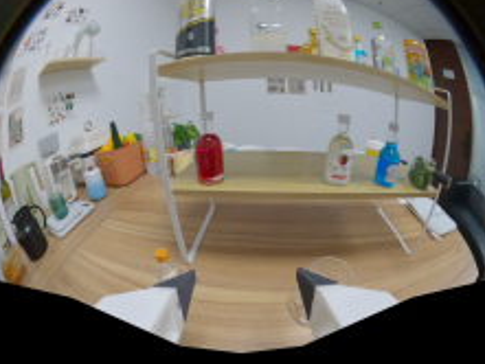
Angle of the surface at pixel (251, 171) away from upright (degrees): 89
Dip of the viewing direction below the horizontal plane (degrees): 25
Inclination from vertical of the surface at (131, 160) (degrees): 8
